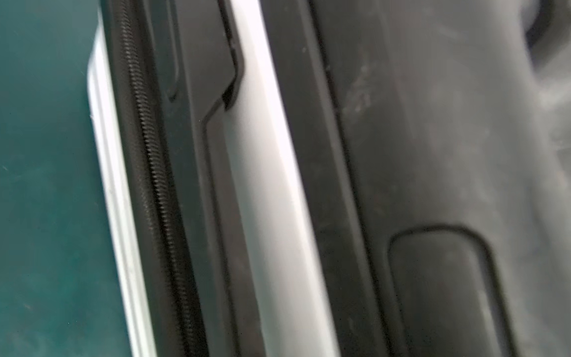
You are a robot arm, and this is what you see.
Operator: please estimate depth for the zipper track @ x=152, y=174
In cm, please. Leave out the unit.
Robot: 9.9
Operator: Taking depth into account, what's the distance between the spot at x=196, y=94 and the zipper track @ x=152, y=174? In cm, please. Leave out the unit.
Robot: 3.0
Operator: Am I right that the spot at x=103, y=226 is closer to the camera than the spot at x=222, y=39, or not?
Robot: no
